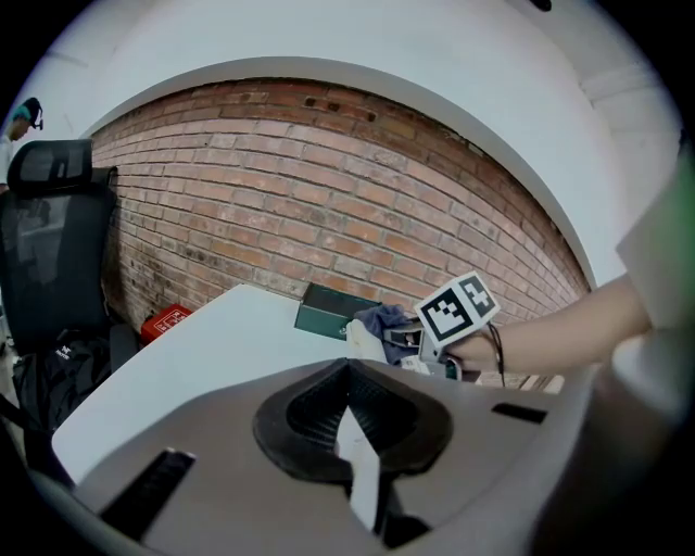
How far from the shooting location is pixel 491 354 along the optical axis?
0.15 meters

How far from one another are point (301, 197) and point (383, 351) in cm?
45.7

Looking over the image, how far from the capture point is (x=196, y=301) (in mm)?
532

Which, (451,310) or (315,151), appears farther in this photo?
(315,151)

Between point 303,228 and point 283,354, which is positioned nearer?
point 283,354

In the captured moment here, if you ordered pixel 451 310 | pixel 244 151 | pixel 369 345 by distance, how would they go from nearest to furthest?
pixel 451 310
pixel 369 345
pixel 244 151

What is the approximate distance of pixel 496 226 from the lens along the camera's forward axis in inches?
18.77

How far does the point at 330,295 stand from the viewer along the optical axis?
1.595ft

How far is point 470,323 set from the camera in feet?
0.51

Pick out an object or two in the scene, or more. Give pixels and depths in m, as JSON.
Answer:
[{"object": "telephone", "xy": [364, 339], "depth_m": 0.308}]

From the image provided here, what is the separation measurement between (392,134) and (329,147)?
196mm

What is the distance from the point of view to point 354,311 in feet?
1.46

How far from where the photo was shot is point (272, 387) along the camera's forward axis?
0.216 ft

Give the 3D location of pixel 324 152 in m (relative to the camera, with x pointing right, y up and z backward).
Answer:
(-0.070, 0.368, -0.409)

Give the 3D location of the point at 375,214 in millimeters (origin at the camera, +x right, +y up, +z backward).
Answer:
(81, 189, -465)

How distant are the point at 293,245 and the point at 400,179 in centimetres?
38.1

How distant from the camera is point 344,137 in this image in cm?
39.7

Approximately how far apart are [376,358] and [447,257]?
432mm
